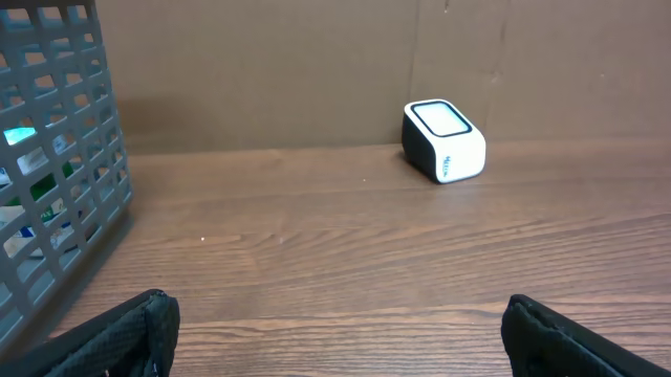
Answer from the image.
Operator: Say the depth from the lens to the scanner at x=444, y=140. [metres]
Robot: Around 0.479 metres
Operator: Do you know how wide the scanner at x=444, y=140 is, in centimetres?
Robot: Around 12.3 centimetres
